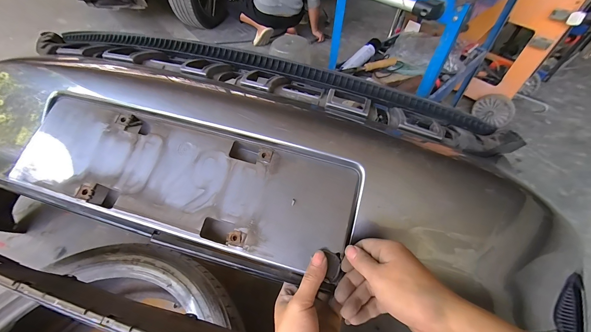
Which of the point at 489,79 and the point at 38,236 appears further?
the point at 489,79

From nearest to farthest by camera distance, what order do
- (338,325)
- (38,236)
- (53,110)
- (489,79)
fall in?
1. (338,325)
2. (53,110)
3. (38,236)
4. (489,79)

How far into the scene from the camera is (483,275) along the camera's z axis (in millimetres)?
469

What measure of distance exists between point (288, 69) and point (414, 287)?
409mm

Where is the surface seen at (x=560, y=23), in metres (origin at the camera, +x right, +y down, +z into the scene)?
(1.104, -0.594, 1.100)

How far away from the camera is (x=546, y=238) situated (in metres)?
0.503

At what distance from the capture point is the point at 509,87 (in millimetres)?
1383

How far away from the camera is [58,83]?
68.2 cm

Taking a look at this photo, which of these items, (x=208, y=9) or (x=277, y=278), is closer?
(x=277, y=278)

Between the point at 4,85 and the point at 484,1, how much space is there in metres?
1.767

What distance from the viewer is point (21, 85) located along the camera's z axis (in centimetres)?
59.1

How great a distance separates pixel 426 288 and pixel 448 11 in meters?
0.642

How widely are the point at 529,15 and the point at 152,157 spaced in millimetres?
1669

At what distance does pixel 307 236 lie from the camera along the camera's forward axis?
331 millimetres

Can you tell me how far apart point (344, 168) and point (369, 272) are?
13.6cm

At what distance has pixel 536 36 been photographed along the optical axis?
120.5 centimetres

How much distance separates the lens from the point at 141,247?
2.304 ft

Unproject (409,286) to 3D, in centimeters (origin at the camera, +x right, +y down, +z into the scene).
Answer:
(10.4, 11.1, 24.2)

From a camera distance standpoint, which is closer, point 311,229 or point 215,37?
point 311,229

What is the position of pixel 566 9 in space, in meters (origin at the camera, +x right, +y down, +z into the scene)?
(1.110, -0.641, 1.080)

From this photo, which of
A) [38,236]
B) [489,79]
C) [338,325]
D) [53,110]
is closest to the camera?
[338,325]

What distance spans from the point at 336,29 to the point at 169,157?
27.46 inches

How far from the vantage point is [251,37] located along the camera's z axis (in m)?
2.136
